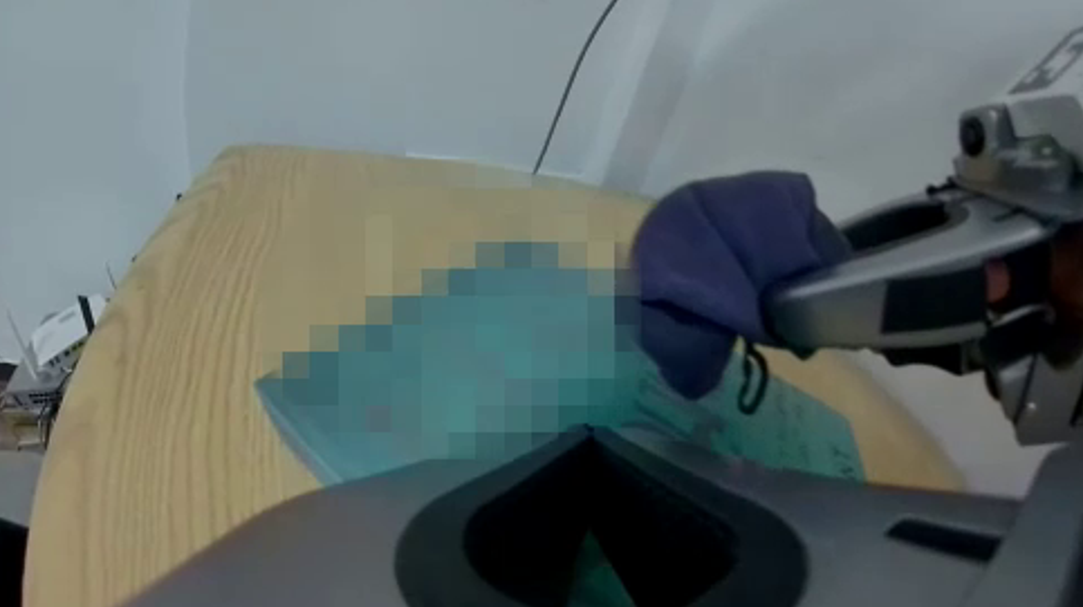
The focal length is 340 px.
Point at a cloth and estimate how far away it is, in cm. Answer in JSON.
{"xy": [716, 240], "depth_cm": 11.4}
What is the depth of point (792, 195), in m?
0.108
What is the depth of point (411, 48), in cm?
39.4
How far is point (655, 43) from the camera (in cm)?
49.2
